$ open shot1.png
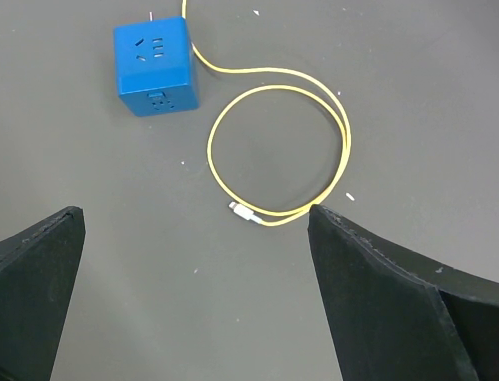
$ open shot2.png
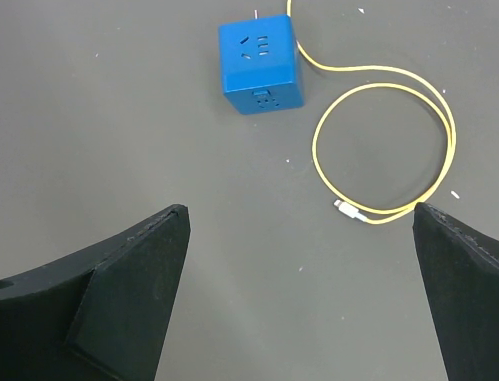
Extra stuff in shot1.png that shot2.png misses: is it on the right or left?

right

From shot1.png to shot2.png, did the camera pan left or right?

left

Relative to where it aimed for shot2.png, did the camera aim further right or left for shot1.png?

right

